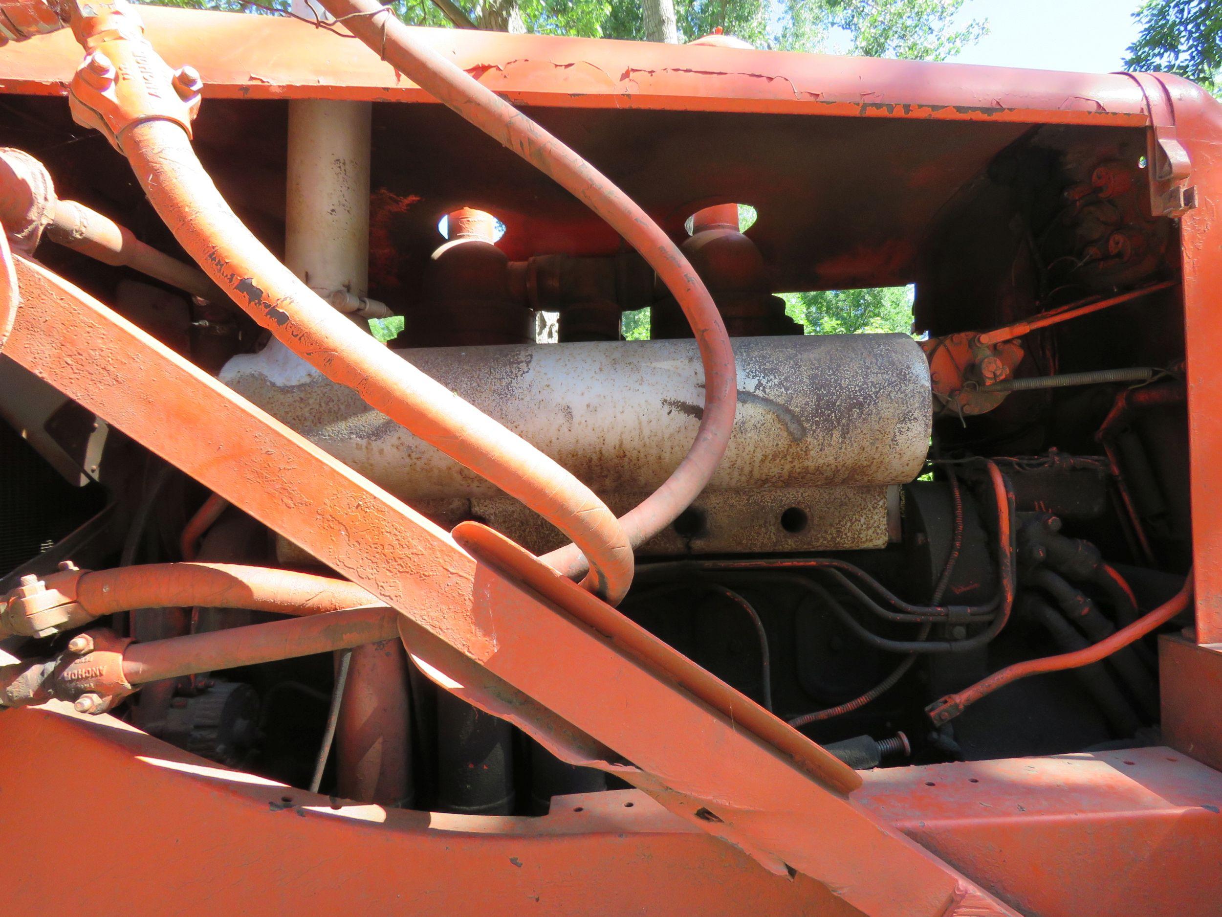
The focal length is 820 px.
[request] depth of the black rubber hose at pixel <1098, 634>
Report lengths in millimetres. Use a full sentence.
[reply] By my estimate, the black rubber hose at pixel <1098, 634> is 1150 millimetres from the camera.
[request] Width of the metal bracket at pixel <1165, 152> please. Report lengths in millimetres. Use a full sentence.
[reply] The breadth of the metal bracket at pixel <1165, 152> is about 48 millimetres.
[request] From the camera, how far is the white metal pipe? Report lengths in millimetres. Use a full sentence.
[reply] Seen from the camera, the white metal pipe lies at a depth of 989 millimetres.
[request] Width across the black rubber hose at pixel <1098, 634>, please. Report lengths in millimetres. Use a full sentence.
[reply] The black rubber hose at pixel <1098, 634> is roughly 40 millimetres across.
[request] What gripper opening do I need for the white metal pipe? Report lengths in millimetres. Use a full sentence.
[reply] The span of the white metal pipe from edge to edge is 97 millimetres.
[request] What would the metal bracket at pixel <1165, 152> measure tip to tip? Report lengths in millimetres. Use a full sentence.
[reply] Measured end to end, the metal bracket at pixel <1165, 152> is approximately 173 millimetres.
